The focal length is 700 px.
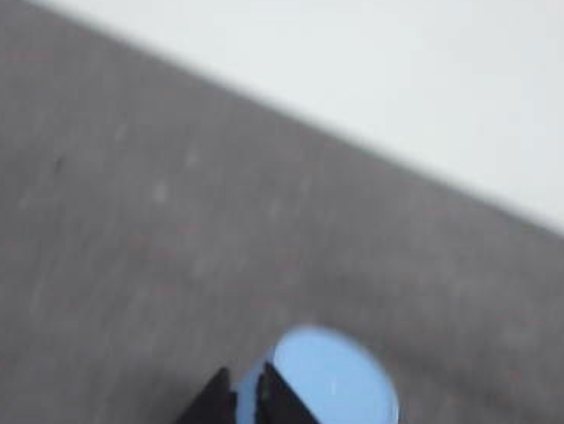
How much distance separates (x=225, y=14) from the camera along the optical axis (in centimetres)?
72.3

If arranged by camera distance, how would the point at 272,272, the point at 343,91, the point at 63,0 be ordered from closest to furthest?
1. the point at 272,272
2. the point at 63,0
3. the point at 343,91

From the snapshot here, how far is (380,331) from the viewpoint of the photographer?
53.0 centimetres

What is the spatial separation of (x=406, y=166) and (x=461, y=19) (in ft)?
0.571

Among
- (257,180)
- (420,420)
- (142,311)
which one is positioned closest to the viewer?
(142,311)

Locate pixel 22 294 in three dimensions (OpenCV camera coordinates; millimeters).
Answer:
(-149, 47, 394)

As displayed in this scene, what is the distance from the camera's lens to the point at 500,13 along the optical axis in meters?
0.720

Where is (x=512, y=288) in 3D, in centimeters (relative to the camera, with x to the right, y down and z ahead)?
(22.2, 7.4, 68.8)

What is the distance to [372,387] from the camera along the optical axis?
29.7 cm

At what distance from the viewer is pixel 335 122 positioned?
2.592ft

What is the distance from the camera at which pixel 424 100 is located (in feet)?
2.543

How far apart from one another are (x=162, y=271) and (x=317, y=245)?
0.165 meters

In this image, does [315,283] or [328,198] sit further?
[328,198]

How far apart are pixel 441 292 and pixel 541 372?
0.101 meters

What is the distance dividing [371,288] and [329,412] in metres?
0.303

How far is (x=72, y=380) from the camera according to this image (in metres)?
0.362

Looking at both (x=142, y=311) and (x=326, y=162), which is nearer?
(x=142, y=311)

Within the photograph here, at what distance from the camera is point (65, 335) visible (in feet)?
1.261

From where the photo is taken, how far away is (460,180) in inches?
32.61

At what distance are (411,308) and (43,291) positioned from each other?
302 mm

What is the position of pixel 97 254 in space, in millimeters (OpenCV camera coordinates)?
(-121, 28, 450)

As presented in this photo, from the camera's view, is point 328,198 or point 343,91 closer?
point 328,198

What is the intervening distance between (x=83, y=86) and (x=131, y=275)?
243mm
